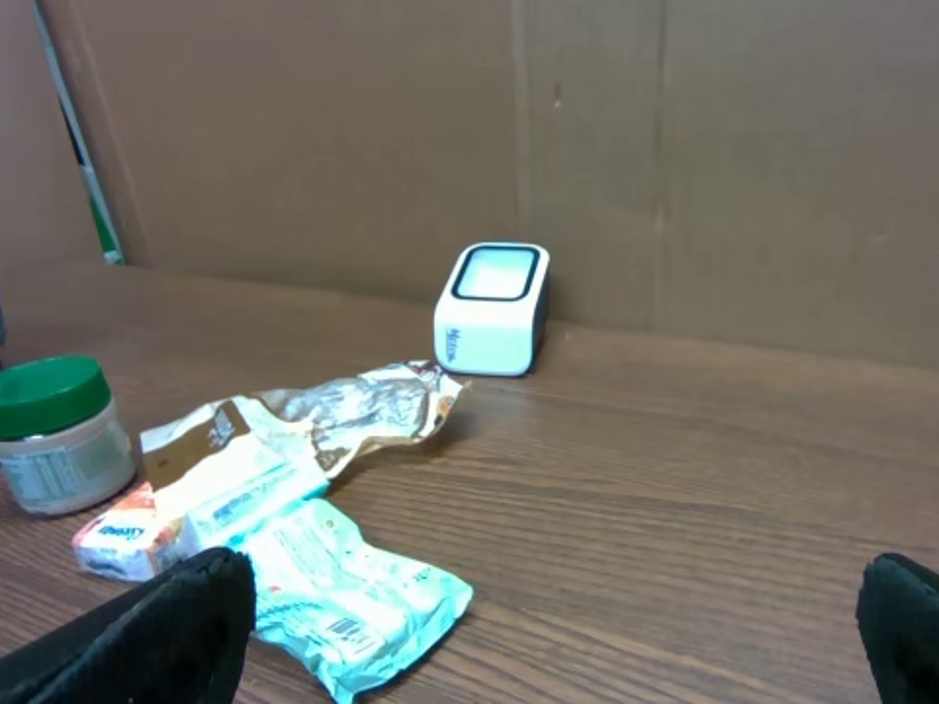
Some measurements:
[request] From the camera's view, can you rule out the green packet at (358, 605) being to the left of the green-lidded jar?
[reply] yes
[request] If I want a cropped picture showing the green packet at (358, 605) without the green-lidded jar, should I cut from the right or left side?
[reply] left
